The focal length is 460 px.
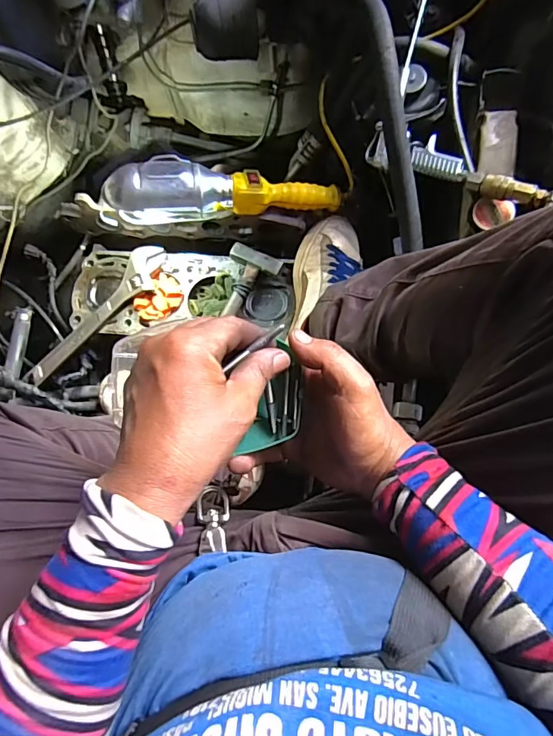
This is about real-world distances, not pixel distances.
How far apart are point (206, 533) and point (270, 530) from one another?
5.7 centimetres

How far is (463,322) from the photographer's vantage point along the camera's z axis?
1.203 feet

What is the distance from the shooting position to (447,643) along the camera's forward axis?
0.256 m

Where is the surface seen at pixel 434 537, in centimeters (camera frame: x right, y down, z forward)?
(9.8, 10.6, 28.8)

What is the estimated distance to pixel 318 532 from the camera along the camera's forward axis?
0.343 m

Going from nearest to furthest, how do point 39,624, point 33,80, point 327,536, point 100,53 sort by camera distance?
point 39,624 → point 327,536 → point 33,80 → point 100,53

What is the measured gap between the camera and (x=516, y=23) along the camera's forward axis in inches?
23.41

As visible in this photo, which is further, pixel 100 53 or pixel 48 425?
pixel 100 53

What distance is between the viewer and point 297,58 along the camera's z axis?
711 millimetres

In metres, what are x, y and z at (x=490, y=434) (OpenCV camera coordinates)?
(0.139, 0.043, 0.301)

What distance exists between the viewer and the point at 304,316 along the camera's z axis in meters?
0.587

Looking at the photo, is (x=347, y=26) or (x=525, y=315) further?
(x=347, y=26)

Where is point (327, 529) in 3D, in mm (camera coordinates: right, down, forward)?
(38, 120, 343)

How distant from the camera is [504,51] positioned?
24.38 inches

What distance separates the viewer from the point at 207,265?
717 mm

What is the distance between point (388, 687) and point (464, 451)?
0.160m

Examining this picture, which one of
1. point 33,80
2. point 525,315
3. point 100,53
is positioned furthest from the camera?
point 100,53

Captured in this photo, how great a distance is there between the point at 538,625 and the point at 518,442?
106 millimetres

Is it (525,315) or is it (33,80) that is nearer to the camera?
(525,315)

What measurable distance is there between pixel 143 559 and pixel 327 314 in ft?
1.175

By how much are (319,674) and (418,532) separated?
0.112 meters

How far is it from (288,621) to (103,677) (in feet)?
0.330

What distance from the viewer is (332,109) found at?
63.1cm
